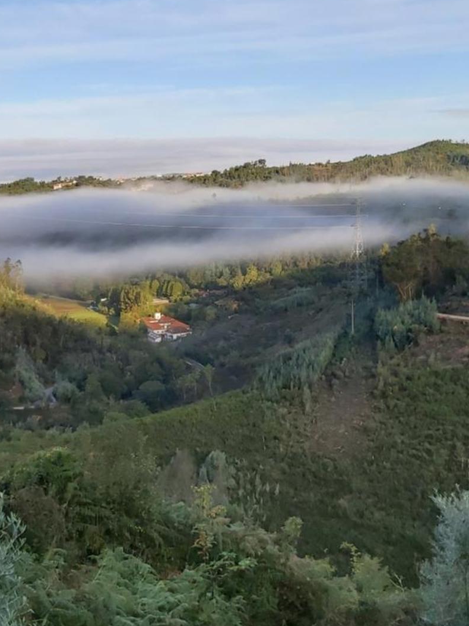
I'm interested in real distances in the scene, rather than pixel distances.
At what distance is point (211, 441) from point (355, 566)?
2018 centimetres

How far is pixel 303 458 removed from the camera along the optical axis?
1742 inches

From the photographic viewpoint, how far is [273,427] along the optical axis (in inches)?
1851

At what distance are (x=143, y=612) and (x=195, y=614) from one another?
2.13 m

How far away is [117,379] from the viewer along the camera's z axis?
72.4 m

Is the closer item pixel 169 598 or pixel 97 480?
pixel 169 598

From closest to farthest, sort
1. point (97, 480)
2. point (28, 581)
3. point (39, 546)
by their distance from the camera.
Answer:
point (28, 581), point (39, 546), point (97, 480)

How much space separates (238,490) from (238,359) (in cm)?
3890

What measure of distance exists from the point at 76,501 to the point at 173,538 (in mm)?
2479

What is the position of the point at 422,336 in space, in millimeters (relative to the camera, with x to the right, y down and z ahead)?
(11029, 1436, 51173)

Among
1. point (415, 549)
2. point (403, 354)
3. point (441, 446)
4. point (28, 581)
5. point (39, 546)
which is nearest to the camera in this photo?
point (28, 581)

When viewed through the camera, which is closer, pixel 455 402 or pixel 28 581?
pixel 28 581

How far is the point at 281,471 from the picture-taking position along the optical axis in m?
43.2

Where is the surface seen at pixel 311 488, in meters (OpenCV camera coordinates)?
(3.69, 8.47, 41.48)

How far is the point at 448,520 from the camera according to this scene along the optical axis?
553 inches

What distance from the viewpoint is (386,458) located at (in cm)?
4256

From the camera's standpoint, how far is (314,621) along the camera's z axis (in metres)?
16.6

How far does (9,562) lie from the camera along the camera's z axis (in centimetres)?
563

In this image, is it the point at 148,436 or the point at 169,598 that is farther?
the point at 148,436

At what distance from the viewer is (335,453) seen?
44327mm

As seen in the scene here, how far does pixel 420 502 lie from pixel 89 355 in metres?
42.7

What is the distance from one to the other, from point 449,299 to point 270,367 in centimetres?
1199

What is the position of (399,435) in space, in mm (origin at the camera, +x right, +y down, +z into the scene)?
(8356, 6253, 44064)
